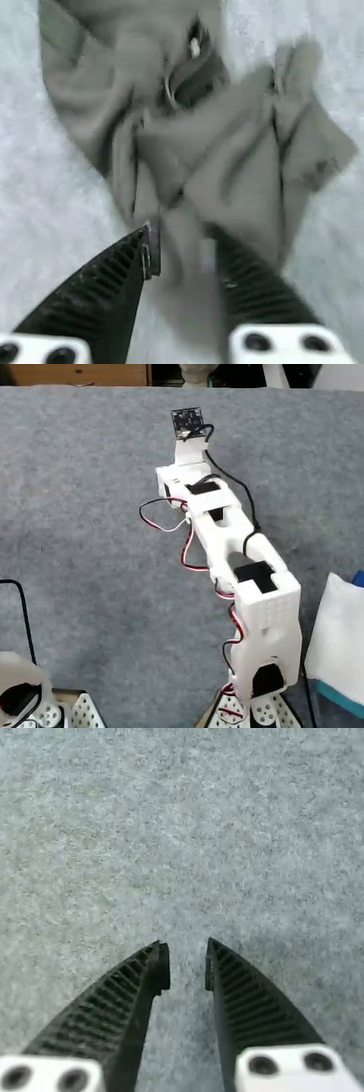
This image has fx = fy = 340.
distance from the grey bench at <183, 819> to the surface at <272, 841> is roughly 0.046 meters
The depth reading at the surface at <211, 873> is 0.167 meters.
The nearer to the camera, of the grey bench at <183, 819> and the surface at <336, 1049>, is the surface at <336, 1049>.
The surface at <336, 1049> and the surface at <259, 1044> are 0.070 meters apart.
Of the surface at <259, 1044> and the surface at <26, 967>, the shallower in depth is the surface at <259, 1044>.
